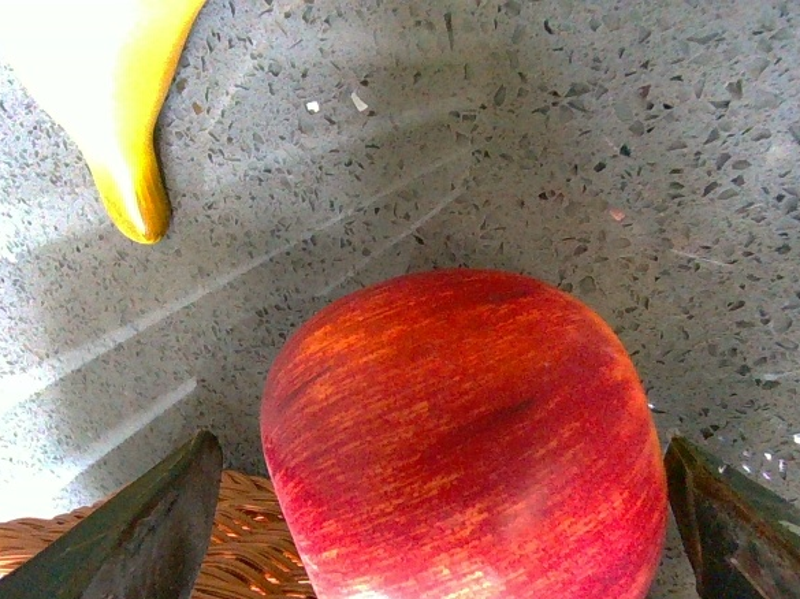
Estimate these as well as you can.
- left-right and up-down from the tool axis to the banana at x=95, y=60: Left by 71mm, up by 63mm.
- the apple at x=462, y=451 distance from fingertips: 29mm.
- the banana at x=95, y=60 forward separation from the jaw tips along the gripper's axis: 53mm.
